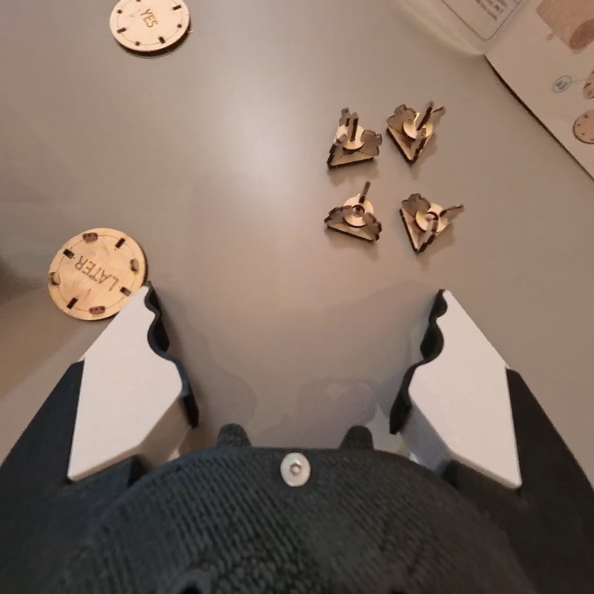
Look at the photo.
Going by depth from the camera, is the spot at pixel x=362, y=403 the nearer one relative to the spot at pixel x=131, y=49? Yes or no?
yes
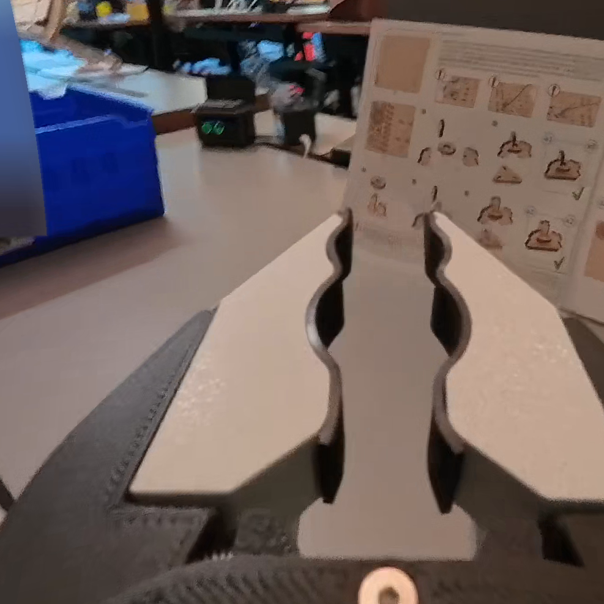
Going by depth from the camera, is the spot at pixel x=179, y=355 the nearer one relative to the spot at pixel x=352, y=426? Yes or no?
yes
